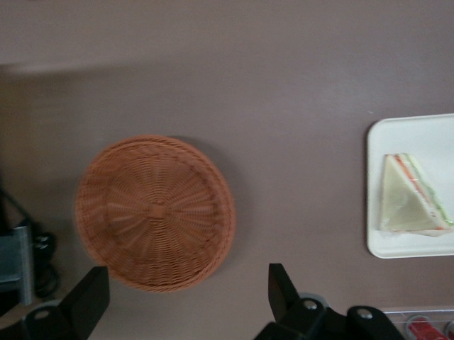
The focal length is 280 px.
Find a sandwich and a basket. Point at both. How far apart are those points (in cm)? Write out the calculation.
Sandwich: at (412, 208), depth ~ 50.5 cm
Basket: at (154, 209), depth ~ 53.4 cm
Difference across the image ~ 48.2 cm
Depth difference = 53.4 - 50.5 = 2.9 cm
Straight-line distance = sqrt(difference across the image**2 + depth difference**2) = sqrt(48.2**2 + 2.9**2) = 48.3 cm
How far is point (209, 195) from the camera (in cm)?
51.7
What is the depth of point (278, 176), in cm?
52.2
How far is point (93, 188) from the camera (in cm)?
50.2
